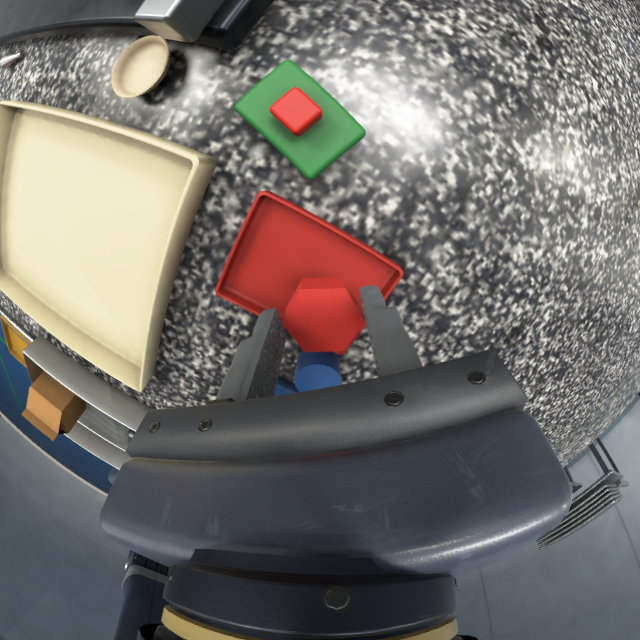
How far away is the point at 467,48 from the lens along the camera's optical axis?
11.0 centimetres

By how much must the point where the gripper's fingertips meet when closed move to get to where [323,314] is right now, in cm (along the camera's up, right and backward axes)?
(-0.1, 0.1, 0.2)

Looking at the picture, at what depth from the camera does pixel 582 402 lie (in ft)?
0.991

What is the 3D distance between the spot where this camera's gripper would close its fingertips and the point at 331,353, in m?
0.090

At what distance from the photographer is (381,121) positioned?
15.1cm

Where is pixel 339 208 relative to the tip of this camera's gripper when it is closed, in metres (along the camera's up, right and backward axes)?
(0.076, 0.013, -0.029)

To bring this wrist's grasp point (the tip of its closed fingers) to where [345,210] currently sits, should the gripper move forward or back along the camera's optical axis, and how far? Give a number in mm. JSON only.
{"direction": "forward", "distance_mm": 29}

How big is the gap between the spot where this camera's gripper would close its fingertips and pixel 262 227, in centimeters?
8.4

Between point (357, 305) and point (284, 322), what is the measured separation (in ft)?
0.143

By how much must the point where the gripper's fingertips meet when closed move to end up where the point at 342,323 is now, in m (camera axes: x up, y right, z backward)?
(-0.006, 0.012, -0.001)

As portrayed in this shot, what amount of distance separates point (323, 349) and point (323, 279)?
0.042 m

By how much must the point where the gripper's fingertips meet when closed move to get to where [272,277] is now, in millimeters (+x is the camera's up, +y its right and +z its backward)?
(29, -38, -53)

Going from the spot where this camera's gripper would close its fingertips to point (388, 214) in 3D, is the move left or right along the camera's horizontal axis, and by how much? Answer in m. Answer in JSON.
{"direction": "right", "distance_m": 0.049}

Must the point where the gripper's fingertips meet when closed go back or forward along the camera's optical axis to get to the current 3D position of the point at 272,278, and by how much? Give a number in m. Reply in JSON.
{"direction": "forward", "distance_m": 0.054}

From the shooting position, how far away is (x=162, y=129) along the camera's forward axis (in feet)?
0.490

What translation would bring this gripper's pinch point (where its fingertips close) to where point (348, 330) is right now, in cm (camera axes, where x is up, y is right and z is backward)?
(-1.0, 1.6, -0.3)

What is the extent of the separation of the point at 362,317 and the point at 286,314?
4.3 cm

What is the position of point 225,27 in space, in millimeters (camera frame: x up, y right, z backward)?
(180, -58, -90)

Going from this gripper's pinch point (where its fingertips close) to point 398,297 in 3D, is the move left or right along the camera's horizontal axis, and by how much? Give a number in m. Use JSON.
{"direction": "right", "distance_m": 0.064}

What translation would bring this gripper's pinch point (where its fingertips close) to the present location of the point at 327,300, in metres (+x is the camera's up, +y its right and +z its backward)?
(0.006, 0.003, 0.007)
